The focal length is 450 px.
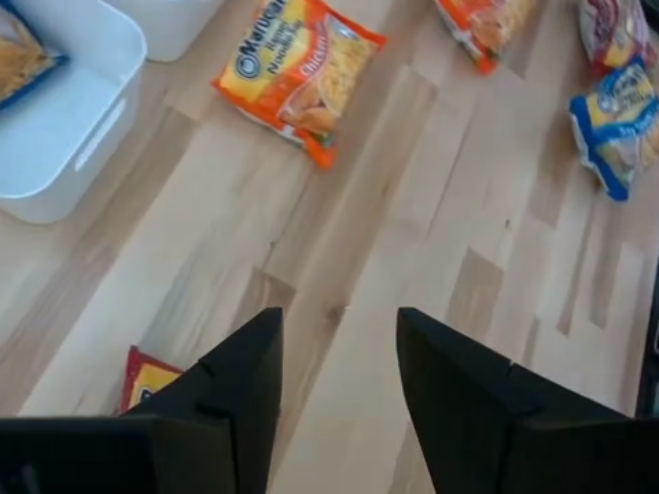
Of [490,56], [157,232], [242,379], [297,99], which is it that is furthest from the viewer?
[490,56]

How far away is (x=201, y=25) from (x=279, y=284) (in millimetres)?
228

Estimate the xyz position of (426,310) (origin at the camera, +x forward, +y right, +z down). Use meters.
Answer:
(0.401, 0.085, 0.057)

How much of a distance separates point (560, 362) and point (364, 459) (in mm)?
222

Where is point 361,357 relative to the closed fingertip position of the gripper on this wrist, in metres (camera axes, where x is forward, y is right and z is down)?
(0.258, 0.023, 0.071)

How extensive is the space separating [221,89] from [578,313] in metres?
0.405

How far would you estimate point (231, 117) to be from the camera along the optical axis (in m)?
0.375

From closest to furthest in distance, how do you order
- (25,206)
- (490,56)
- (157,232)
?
(25,206) < (157,232) < (490,56)

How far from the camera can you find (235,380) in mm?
67

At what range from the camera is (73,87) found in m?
0.323

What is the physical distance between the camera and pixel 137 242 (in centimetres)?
32.2

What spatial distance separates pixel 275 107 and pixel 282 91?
0.014 metres

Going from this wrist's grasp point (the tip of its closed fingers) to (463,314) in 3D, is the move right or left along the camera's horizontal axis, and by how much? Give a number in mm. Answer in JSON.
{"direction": "right", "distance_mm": 119}

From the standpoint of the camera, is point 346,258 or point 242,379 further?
point 346,258

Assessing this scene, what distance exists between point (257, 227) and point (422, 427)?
28.5 centimetres

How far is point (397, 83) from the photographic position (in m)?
0.452

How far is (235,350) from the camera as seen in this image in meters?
0.079

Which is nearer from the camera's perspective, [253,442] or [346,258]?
[253,442]

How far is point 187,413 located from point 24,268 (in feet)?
0.986

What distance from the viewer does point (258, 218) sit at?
0.362 metres

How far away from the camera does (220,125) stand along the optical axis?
36.9cm

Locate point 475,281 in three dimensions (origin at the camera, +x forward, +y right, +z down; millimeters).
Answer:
(428, 136, 33)

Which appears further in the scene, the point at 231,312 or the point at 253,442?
the point at 231,312

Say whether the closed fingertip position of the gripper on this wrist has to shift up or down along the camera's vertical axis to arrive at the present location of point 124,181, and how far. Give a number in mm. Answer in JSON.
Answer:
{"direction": "up", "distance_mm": 70}

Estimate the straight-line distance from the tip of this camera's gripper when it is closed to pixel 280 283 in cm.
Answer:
25.0

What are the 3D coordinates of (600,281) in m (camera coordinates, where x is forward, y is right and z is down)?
(0.486, 0.285, 0.037)

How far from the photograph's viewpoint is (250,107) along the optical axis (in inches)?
14.24
